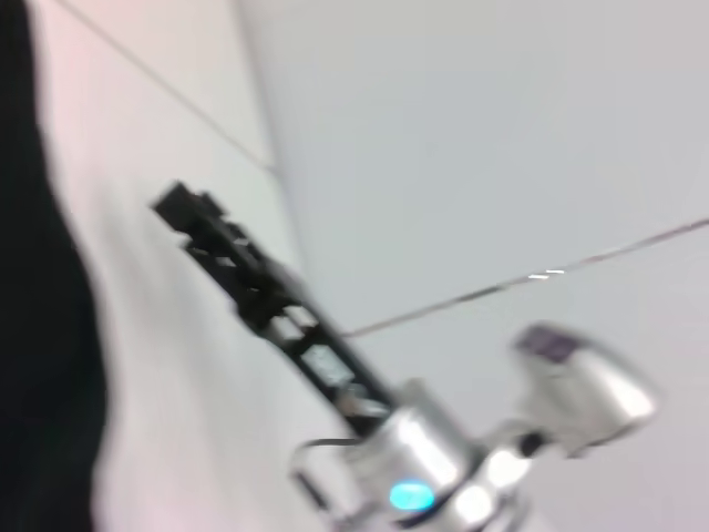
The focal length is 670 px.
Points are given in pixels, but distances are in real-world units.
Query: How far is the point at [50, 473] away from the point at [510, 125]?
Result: 500 mm.
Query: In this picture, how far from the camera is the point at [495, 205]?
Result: 618 mm.
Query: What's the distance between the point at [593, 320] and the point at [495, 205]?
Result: 132 mm.
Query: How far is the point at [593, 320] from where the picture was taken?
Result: 590 mm.
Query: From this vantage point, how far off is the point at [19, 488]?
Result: 221 mm.
